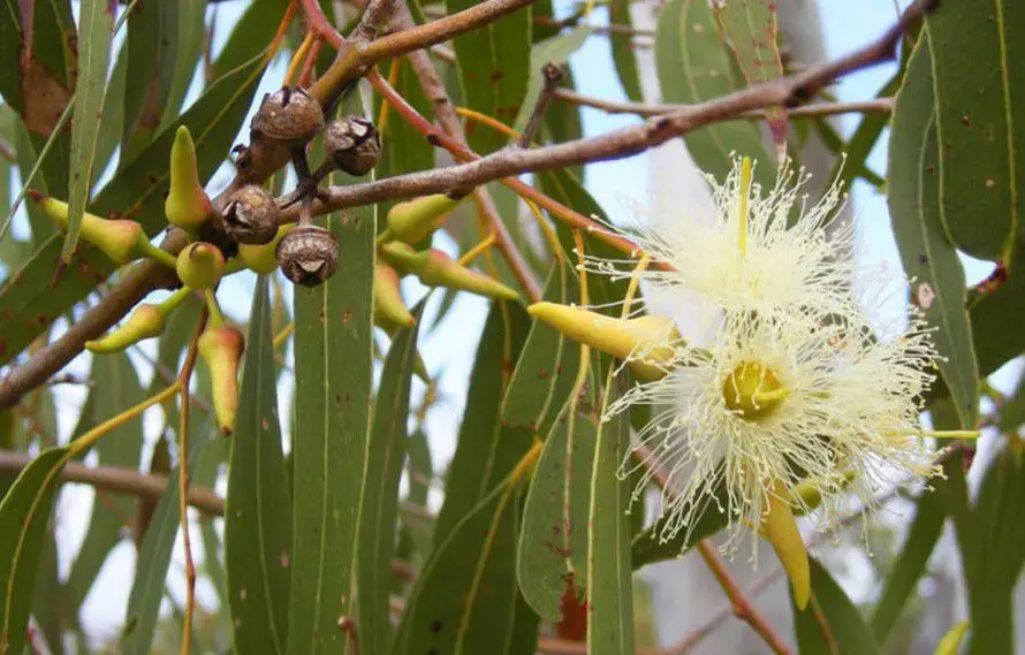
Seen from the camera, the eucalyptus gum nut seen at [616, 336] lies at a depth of 8.7 inches.
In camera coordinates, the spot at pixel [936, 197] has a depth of 9.7 inches.
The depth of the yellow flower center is 9.3 inches.
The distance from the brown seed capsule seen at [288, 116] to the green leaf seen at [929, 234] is 3.3 inches.
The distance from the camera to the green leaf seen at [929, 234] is 9.6 inches.
